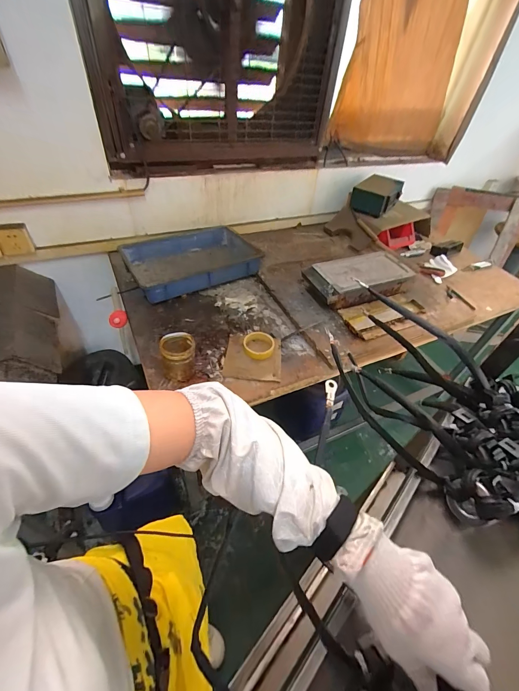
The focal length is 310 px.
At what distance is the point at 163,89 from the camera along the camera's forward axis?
131.5cm

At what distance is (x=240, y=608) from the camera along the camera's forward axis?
1.134 meters

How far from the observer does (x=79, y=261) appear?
1150 millimetres

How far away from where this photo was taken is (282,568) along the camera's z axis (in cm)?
123.0

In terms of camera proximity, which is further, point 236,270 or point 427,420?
point 236,270

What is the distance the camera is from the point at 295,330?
3.246 ft

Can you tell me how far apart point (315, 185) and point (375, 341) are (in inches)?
34.12

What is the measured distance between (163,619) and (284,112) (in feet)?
4.820

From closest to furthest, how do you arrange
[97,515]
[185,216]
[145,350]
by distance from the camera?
[145,350] → [97,515] → [185,216]

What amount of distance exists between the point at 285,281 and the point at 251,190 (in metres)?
0.442

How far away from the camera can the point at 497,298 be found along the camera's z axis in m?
1.269

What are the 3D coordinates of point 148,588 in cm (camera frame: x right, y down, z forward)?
(-14.4, 31.6, 40.5)

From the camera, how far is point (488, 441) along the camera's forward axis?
1.588 ft

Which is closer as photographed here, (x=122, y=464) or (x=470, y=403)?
(x=122, y=464)

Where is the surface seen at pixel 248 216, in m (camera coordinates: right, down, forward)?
(-0.048, -0.568, 1.374)

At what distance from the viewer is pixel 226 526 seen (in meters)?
1.328

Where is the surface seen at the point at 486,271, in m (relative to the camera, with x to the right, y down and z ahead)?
(1.039, -0.340, 1.426)

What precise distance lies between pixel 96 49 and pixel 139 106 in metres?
0.169

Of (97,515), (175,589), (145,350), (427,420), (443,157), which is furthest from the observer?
(443,157)

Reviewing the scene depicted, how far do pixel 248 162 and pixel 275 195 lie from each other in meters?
0.192

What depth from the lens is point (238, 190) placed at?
1251 millimetres

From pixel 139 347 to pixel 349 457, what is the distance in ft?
3.955

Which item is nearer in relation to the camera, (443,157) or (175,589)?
(175,589)
